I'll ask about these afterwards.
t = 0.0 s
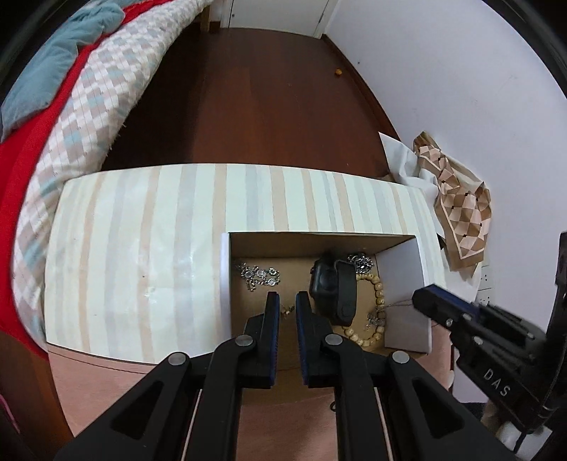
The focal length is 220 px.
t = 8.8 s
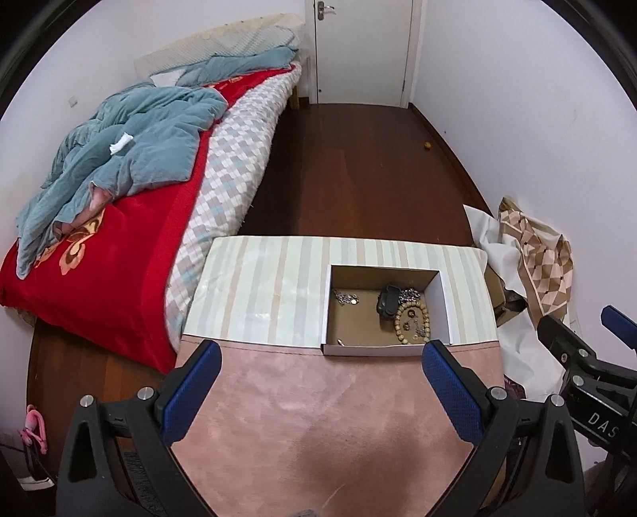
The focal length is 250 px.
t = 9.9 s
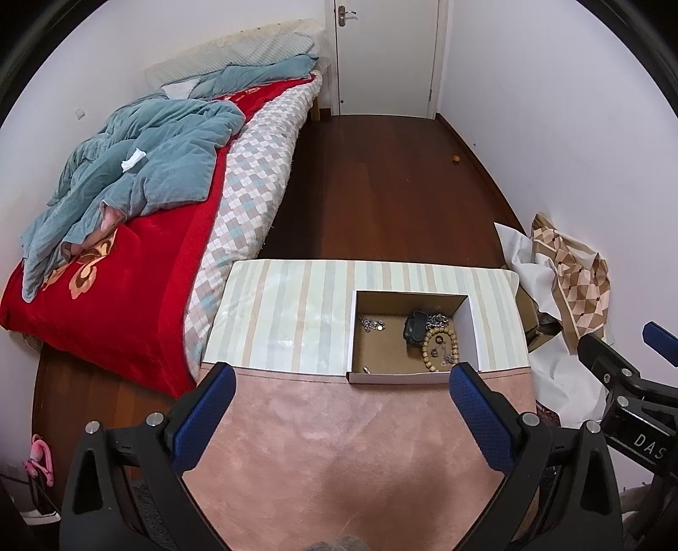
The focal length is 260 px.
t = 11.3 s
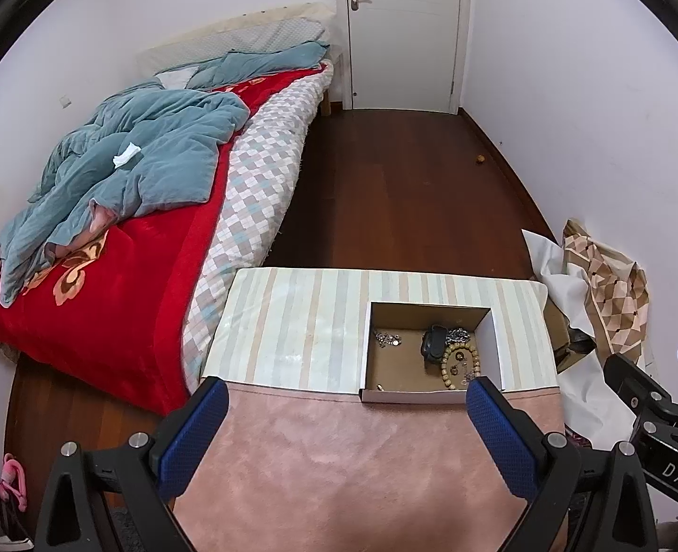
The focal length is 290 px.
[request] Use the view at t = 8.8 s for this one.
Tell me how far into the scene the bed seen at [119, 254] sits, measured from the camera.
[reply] 38.4cm
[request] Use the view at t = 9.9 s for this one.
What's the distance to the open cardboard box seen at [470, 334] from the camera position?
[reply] 33.6cm
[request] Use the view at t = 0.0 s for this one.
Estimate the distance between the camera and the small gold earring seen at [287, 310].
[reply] 20.5cm
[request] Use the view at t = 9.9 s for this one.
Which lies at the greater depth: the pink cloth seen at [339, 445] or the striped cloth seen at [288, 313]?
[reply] The striped cloth
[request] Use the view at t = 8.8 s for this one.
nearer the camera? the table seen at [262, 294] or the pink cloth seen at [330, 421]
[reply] The pink cloth
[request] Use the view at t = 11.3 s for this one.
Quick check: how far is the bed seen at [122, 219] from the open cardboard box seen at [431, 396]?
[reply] 77.7cm
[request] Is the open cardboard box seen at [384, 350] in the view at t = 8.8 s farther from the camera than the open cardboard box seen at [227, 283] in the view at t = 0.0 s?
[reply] Yes
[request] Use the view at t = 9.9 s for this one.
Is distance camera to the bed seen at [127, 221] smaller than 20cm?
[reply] No
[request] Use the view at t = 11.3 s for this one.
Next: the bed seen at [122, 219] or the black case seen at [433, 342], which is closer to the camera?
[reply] The black case
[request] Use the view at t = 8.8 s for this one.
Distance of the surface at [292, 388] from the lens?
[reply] 32.8cm
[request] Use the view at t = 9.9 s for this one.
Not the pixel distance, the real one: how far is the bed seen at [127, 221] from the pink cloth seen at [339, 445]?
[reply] 75.2cm
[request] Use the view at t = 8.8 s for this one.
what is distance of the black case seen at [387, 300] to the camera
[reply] 34.5cm
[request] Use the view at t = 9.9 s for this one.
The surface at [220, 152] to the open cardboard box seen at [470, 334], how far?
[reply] 76.5cm
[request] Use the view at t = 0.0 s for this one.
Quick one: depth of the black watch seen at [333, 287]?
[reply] 18.3cm
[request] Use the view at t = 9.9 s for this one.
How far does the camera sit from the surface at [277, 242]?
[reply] 111.0cm
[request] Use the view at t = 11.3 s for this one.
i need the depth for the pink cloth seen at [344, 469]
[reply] 31.0cm
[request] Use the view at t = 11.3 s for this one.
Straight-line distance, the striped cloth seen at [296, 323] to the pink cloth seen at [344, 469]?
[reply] 23.0cm
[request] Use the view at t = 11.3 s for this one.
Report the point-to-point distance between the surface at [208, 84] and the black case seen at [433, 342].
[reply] 193.7cm
